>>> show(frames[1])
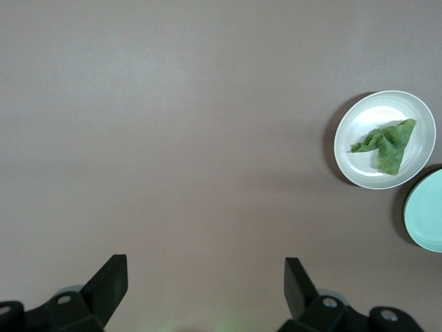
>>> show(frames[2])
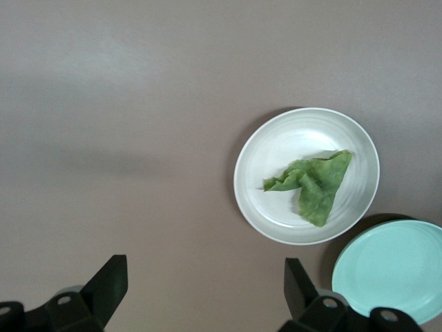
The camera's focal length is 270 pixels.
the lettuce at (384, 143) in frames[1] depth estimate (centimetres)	52.2
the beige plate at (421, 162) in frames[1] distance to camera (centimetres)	53.6
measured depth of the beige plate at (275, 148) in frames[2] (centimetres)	37.4
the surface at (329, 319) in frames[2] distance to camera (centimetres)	9.4
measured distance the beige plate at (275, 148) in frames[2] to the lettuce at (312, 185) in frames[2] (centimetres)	6.9
